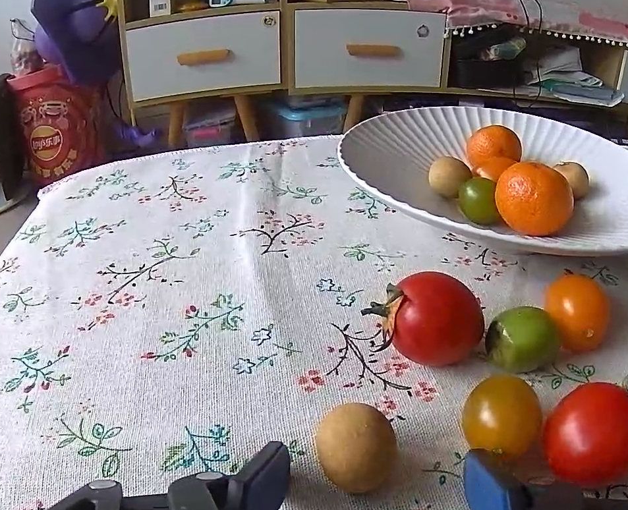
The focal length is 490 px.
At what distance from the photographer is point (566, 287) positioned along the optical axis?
194 mm

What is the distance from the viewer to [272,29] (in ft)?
3.45

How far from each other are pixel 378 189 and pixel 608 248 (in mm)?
118

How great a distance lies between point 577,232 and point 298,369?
0.17m

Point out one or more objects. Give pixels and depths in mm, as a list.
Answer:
- yellow tomato (501, 418): 142 mm
- tan longan (356, 447): 138 mm
- white ribbed plate (622, 222): 238 mm

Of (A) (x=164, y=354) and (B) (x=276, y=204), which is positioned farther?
(B) (x=276, y=204)

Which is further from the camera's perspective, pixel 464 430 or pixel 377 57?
pixel 377 57

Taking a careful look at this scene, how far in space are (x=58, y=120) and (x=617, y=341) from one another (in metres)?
1.29

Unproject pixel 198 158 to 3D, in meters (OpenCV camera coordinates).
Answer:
(-0.095, -0.081, 0.391)

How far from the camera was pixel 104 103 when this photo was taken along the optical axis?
1225 millimetres

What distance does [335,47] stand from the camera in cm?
109.0

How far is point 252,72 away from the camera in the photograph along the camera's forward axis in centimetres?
110.4

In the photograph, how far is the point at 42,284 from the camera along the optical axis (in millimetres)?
258

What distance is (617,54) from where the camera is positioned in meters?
1.12

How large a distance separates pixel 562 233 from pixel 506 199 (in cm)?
4.1

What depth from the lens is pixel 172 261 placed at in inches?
10.47

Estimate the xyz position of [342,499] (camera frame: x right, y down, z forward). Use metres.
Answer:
(0.008, 0.077, 0.143)
